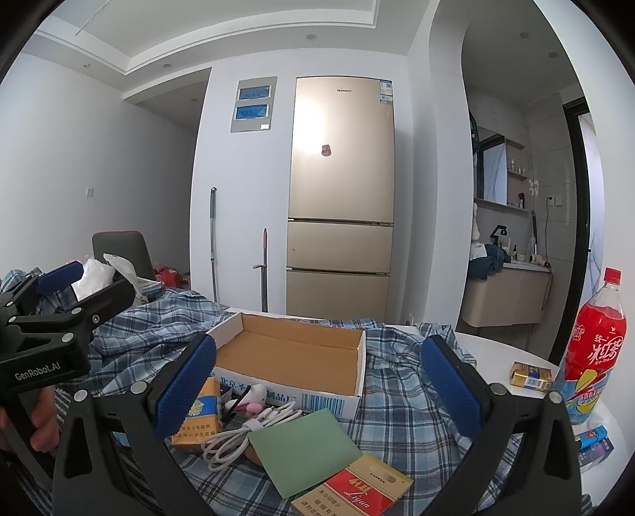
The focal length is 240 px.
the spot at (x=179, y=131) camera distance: 113.2in
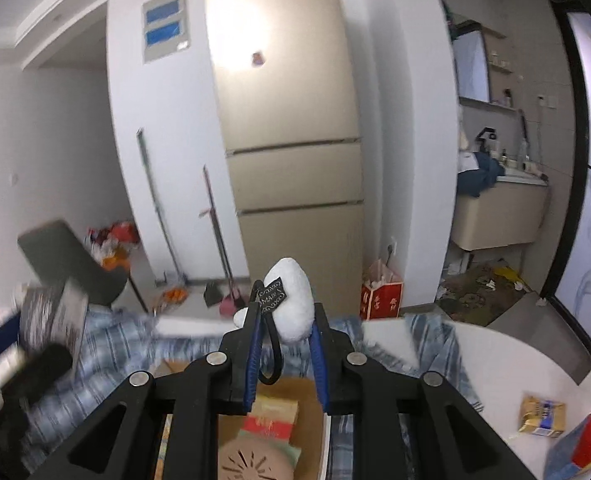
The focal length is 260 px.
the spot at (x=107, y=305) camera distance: 36.6in
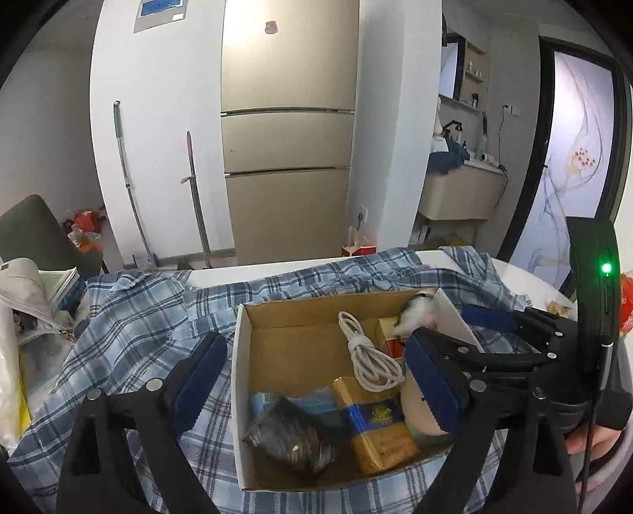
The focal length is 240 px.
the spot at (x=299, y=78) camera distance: 27.7in
